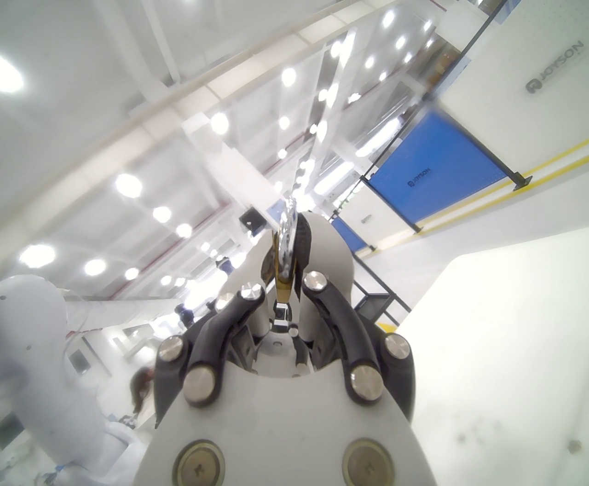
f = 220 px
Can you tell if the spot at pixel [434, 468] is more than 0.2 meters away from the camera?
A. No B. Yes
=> B.
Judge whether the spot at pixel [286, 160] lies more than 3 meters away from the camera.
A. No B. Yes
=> B.
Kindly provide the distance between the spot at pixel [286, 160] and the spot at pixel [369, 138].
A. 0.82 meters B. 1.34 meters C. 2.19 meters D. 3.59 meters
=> C.
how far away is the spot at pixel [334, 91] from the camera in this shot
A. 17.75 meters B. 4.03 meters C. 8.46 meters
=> B.
